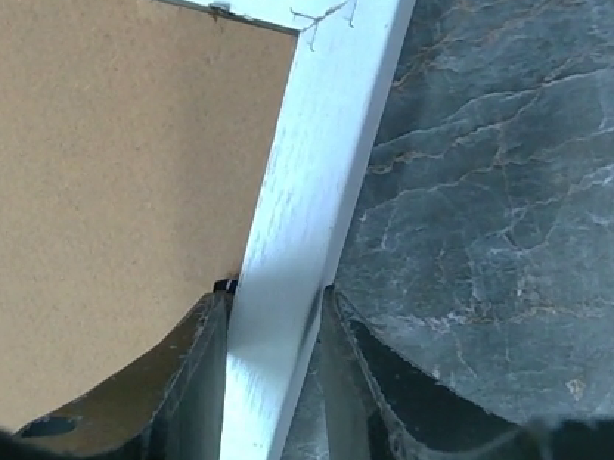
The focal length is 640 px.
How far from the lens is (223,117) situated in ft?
0.515

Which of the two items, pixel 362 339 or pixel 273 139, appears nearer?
pixel 362 339

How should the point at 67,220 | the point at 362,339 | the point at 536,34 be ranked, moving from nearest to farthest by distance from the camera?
1. the point at 362,339
2. the point at 536,34
3. the point at 67,220

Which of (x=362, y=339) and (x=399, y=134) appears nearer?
(x=362, y=339)

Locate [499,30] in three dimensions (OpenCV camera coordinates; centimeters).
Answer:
(4.3, -4.5, 14.4)

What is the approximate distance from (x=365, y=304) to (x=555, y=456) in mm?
133

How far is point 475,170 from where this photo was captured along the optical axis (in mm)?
152

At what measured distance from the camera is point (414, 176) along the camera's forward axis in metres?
0.155

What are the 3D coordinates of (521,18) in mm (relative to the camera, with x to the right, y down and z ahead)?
(47, -47, 142)

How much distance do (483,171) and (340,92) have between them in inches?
1.52

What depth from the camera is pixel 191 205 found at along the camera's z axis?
163mm

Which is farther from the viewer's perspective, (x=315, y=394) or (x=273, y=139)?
(x=315, y=394)

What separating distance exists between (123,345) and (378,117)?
3.67 inches

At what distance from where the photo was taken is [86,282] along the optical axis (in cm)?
17.3

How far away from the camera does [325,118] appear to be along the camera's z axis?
0.146m

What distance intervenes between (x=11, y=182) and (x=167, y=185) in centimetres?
4.5

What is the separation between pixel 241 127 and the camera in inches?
6.16

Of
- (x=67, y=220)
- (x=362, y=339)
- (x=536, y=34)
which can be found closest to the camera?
(x=362, y=339)

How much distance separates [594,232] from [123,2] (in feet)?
0.407

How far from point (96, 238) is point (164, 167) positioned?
28 millimetres

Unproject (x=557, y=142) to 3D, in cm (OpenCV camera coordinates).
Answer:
(5.6, -2.0, 14.6)

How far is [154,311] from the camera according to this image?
172mm

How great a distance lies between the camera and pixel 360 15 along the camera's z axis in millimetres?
140
